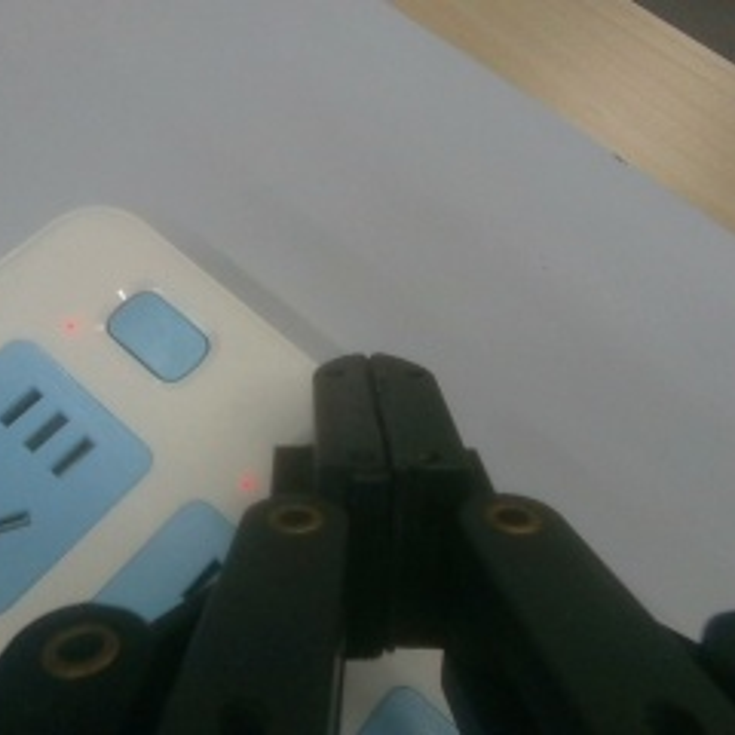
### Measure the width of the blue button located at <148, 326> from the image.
1.1 centimeters

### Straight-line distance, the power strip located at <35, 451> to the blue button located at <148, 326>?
2.9 centimeters

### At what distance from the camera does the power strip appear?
10.8 centimeters

